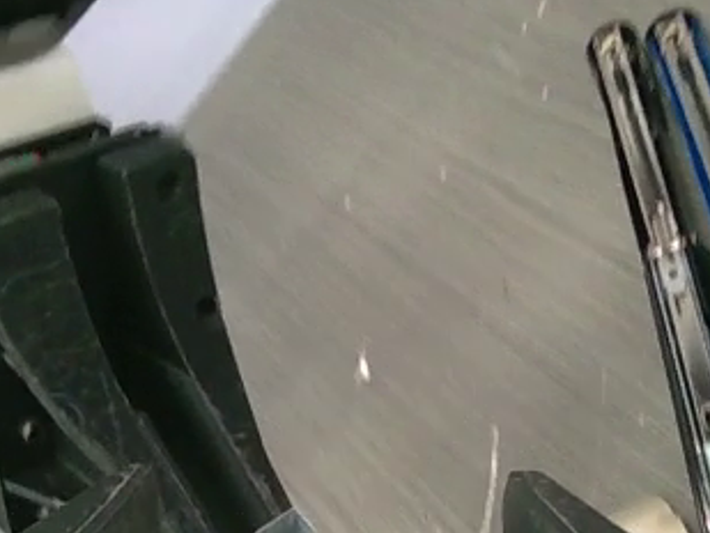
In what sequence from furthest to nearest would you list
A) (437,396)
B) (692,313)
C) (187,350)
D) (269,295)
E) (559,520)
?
1. (269,295)
2. (437,396)
3. (692,313)
4. (187,350)
5. (559,520)

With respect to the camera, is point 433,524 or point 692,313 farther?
point 433,524

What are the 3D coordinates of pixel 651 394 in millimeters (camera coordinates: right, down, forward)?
(136, 59, 412)

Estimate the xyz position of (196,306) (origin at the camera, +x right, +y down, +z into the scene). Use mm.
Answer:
(-39, 10, 222)

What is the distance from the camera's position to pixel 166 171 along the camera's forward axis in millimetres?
215

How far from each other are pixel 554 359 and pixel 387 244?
0.14 meters

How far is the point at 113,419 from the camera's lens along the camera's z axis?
0.20 metres

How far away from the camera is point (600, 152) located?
492 mm

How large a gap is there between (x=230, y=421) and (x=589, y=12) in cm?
40.7

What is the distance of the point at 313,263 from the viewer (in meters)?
0.58

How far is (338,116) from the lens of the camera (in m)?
0.63

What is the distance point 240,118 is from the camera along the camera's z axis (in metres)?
0.70

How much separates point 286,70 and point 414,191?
0.622 ft

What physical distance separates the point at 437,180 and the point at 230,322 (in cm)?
16.6

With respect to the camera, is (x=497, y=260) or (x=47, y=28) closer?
(x=47, y=28)

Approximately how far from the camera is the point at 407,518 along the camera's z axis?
1.489ft

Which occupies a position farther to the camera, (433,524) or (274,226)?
(274,226)

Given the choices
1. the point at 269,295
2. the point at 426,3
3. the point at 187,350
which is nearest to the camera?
the point at 187,350

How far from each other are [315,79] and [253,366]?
0.22m

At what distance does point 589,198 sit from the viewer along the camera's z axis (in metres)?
0.48

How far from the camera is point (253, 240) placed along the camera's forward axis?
2.055 ft

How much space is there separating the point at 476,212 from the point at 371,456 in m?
0.15

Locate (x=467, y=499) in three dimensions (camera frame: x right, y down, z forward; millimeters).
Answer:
(56, 116, 440)
